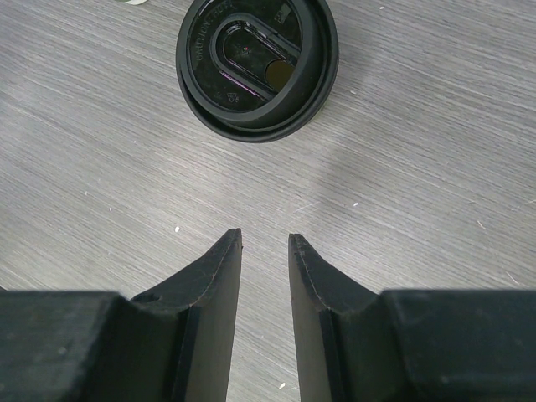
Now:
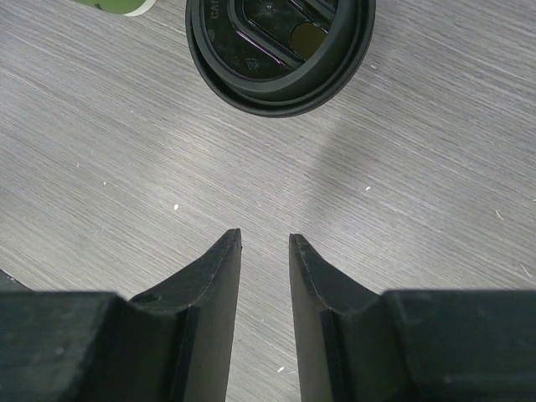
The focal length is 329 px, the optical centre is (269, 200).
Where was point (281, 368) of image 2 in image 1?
[283, 385]
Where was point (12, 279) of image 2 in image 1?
hidden
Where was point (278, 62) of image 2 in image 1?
[255, 95]
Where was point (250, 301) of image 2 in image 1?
[250, 317]
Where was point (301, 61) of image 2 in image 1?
[275, 93]
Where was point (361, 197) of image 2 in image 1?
[349, 213]
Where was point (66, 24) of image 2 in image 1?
[75, 67]
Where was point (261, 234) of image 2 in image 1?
[258, 252]
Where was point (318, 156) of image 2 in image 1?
[307, 176]
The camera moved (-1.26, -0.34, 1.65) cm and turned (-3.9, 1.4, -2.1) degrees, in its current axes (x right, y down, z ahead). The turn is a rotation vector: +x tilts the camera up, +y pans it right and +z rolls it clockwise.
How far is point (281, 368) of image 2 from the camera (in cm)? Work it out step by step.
Same point in image 1: (283, 385)
Lens distortion: small
With the camera's turn undone = (283, 385) rotated by (3.9, -1.4, 2.1) degrees = (268, 357)
Shift in x = 268 - 281 = -13 px
Pixels from centre = 268 - 269 = -1 px
Depth = (focal length * move right - pixels from centre * move ahead) / shift = (329 * (-1.26) - (-1) * 1.65) / (-13) = (-414.54 - (-1.65)) / (-13) = -412.89 / (-13) = 31.8 cm
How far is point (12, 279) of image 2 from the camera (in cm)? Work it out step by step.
Same point in image 1: hidden, so can't triangulate
Estimated depth: about 38.6 cm
